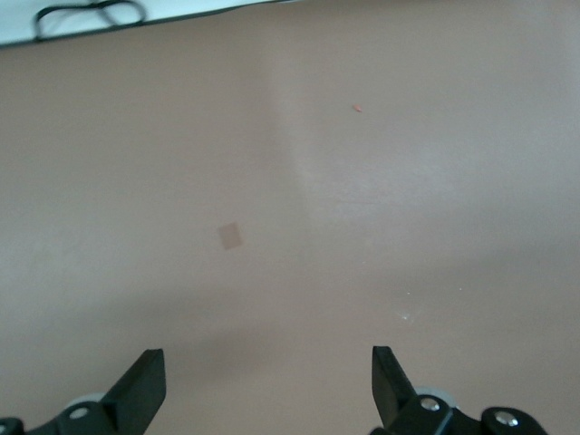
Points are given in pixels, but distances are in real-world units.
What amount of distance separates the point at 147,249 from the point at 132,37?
263 mm

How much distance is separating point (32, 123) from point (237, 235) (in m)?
0.280

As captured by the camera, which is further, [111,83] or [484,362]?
[484,362]

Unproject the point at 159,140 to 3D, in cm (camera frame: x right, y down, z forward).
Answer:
(-16.3, -9.9, 43.0)

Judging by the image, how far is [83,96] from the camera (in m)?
0.424

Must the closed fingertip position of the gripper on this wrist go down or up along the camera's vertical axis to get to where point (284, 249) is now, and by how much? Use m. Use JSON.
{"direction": "up", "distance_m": 0.027}

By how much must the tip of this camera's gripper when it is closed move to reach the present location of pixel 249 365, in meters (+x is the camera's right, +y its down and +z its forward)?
(-0.043, 0.116, 0.269)

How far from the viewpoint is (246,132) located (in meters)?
0.439

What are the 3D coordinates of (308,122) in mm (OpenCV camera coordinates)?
(20, -125, 446)

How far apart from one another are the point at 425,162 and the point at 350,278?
0.180 metres

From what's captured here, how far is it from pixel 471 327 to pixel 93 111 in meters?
0.551

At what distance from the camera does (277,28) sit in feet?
1.461

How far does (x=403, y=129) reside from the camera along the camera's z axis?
1.496ft

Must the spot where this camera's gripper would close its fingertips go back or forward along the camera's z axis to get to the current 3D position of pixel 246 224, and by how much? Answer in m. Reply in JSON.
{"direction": "forward", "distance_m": 0.272}

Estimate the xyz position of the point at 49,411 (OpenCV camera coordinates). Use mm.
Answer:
(-288, 225, 412)

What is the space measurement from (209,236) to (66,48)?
0.288 meters

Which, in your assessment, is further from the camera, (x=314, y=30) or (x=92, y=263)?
(x=314, y=30)

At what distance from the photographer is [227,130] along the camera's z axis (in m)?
0.437

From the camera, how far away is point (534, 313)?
0.465m

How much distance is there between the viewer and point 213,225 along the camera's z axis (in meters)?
0.433

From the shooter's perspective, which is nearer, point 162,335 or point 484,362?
point 162,335

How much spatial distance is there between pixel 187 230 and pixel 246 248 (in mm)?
75

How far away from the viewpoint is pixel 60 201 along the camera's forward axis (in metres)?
0.418

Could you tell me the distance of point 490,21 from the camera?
469mm

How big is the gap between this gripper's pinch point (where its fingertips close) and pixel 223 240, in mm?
283
